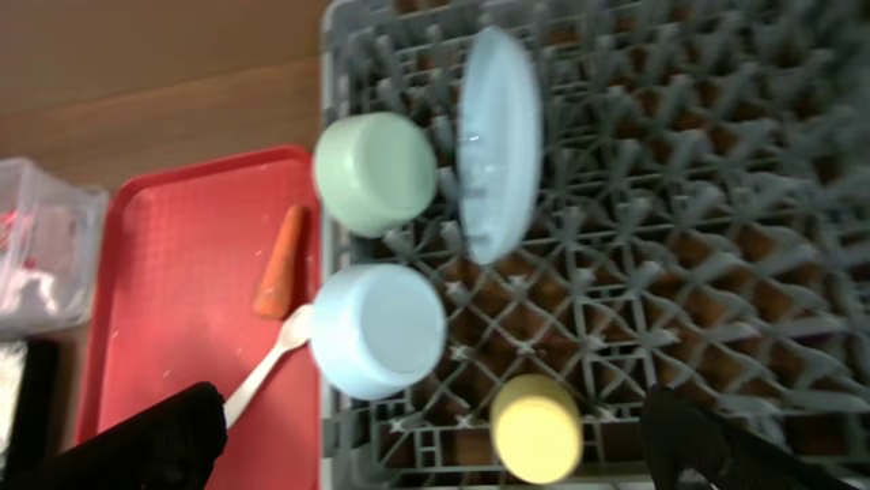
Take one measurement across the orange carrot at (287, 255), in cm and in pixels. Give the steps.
Physical size: about 12.8 cm
Edges: (267, 317), (303, 209)
Size in pixels = sqrt((303 - 267)^2 + (317 - 209)^2) = 114 px
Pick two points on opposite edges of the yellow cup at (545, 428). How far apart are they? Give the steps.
Physical size: about 6.1 cm
Edges: (492, 433), (581, 425)
Size in pixels = sqrt((581 - 492)^2 + (433 - 425)^2) = 89 px
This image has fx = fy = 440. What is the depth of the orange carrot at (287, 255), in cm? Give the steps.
Distance = focal length * physical size / size in pixels = 440 * 12.8 / 114 = 49.4 cm
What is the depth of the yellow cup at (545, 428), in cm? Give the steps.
Distance = focal length * physical size / size in pixels = 440 * 6.1 / 89 = 30.2 cm
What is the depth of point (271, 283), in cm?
46.4
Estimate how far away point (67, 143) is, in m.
0.64
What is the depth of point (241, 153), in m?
0.56
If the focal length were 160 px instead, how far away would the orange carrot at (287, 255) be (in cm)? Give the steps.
Distance = focal length * physical size / size in pixels = 160 * 12.8 / 114 = 18.0 cm
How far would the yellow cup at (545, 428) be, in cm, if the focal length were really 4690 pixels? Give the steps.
Distance = focal length * physical size / size in pixels = 4690 * 6.1 / 89 = 321.4 cm
